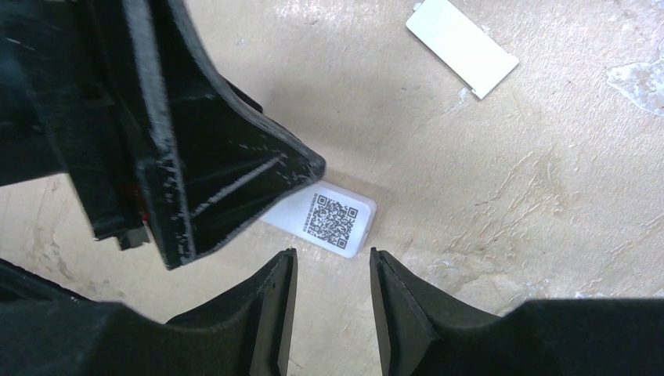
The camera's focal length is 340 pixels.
Let me check the distance from the surface at <212, 180> to the surface at <449, 265>.
144 mm.
How far does the camera sit from the surface at <594, 18>?
168 mm.
camera to the surface at <289, 229> distance pls
210 mm.
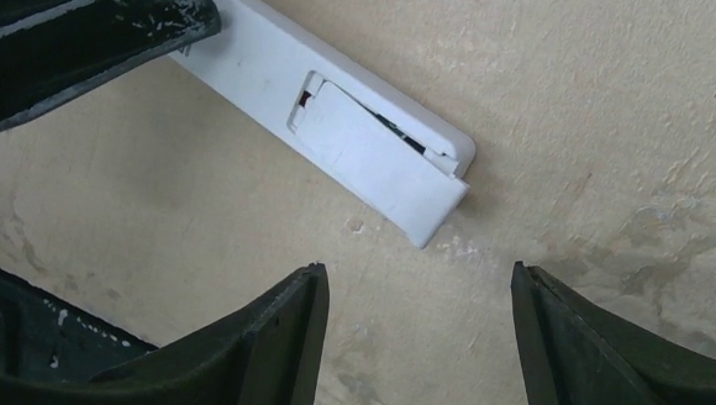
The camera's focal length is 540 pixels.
Let me check the distance from the surface at <499, 27> to the surface at <56, 136>.
250 mm.
How far does the camera sit from the surface at <285, 61>?
191 mm.
camera to the surface at <56, 136> distance pls
307 mm.
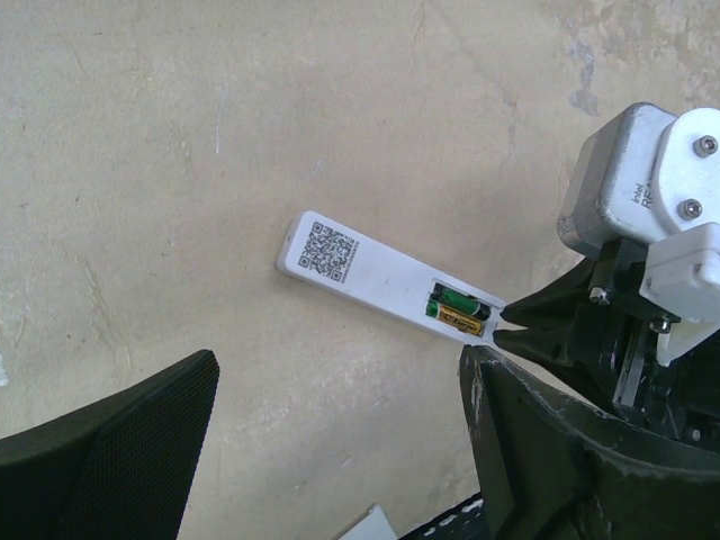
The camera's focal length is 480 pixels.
Let me check the distance from the surface at <468, 64> to the surface at <520, 344>.
195 mm.
How far does the camera sit from the surface at <42, 496>?
64 mm.
camera to the surface at <32, 143> distance pls
226 mm.
